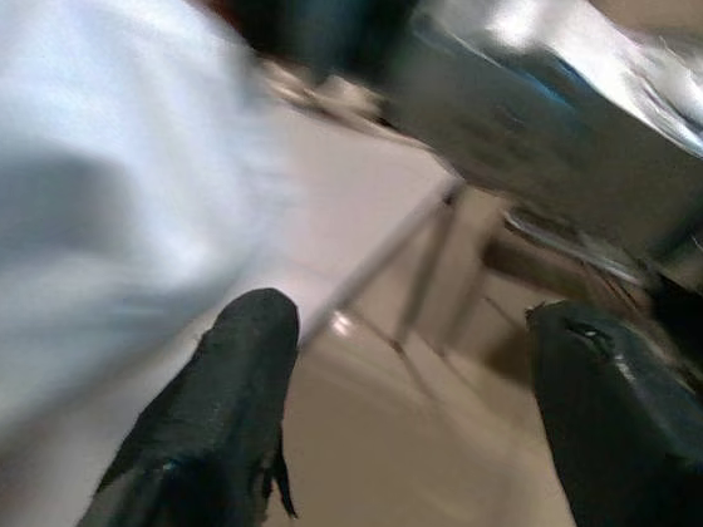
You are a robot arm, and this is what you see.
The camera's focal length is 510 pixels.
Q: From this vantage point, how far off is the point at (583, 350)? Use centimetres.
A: Approx. 7.6 cm
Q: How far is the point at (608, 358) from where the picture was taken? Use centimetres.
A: Approx. 7.1 cm
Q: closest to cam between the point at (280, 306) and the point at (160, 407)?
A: The point at (160, 407)
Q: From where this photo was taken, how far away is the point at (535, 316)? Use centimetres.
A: Approx. 9.3 cm
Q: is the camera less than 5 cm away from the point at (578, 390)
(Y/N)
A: N
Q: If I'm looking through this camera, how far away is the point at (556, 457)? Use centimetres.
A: Approx. 8.0 cm
